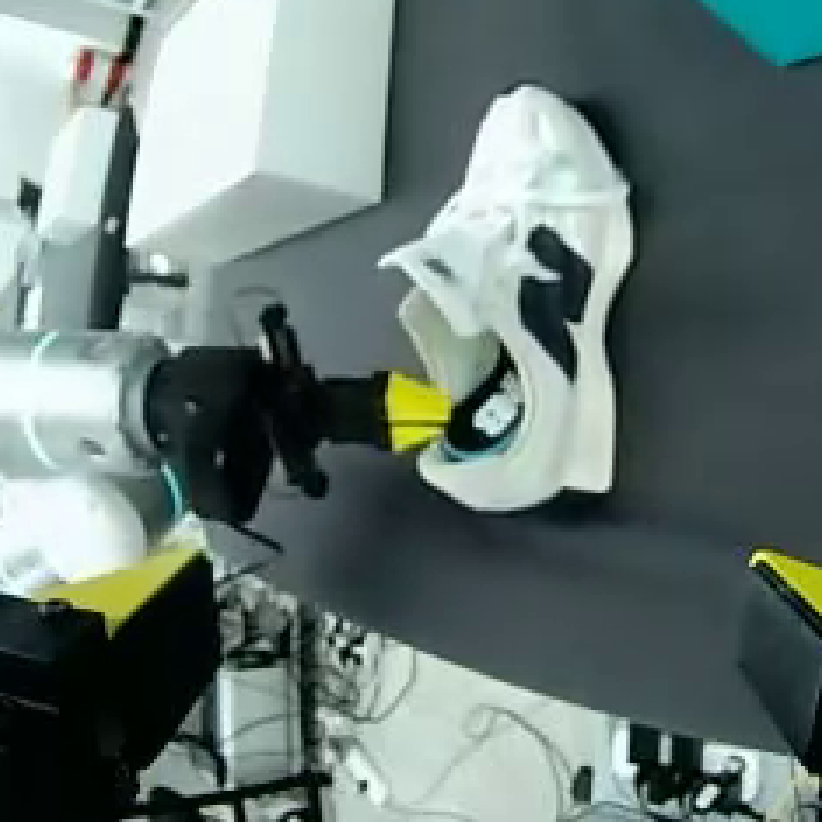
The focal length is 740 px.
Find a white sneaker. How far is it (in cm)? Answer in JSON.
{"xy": [522, 264], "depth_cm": 44.9}
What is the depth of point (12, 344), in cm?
44.7
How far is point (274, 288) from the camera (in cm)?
84.8
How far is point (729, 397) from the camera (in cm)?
41.8
